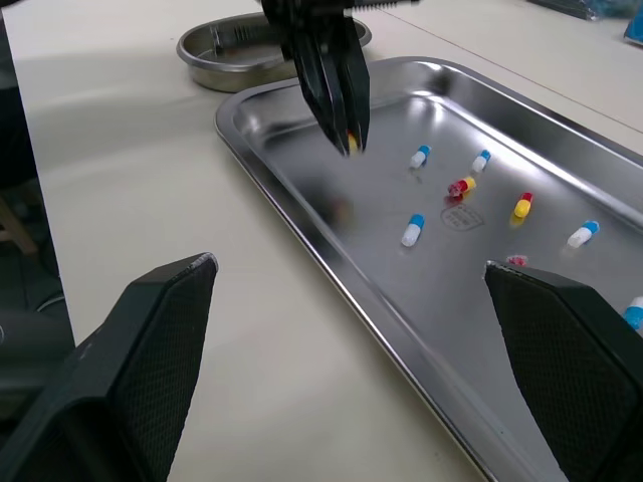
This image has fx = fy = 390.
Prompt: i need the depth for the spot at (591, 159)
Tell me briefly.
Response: The distance from the camera to the spot at (591, 159) is 25.5 centimeters.

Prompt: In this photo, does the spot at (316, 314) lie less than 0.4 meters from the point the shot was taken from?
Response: yes

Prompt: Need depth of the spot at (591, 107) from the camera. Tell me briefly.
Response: The distance from the camera to the spot at (591, 107) is 34.6 centimeters.

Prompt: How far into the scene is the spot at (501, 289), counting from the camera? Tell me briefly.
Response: The z-distance from the camera to the spot at (501, 289) is 9.6 centimeters.

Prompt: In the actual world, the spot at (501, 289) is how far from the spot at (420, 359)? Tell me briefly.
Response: The Euclidean distance from the spot at (501, 289) to the spot at (420, 359) measures 5.5 centimeters.

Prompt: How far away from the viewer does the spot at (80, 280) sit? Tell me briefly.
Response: Relative to the camera, the spot at (80, 280) sits at a depth of 18.3 centimeters.

